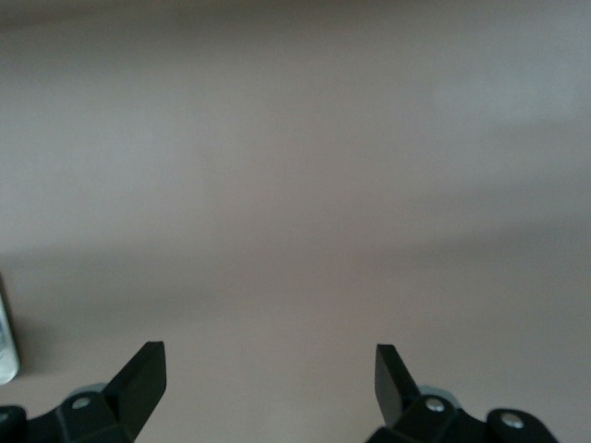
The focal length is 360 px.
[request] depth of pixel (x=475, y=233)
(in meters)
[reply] 0.543m
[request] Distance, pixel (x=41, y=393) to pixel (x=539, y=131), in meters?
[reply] 0.925m
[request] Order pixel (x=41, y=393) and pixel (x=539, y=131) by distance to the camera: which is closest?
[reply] pixel (x=539, y=131)
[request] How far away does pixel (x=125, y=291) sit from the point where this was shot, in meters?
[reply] 0.588m
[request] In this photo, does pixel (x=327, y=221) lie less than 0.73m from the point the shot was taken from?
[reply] yes
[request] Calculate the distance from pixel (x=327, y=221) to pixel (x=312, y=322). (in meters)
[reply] 0.170m
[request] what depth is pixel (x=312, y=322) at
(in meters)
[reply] 0.583m
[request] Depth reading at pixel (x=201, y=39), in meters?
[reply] 0.509m
